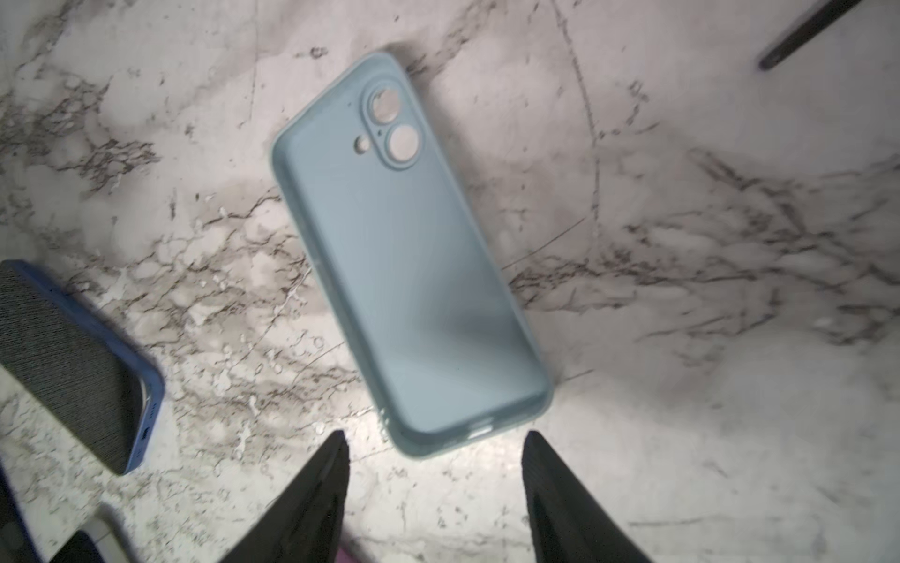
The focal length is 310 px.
### How much length does the pale blue rubbery case have?
158 mm.

### So which is further, the phone at (76, 366) or the pale blue rubbery case?
The phone.

### Check whether the pale blue rubbery case measures more than 30 mm from side to side.
Yes.

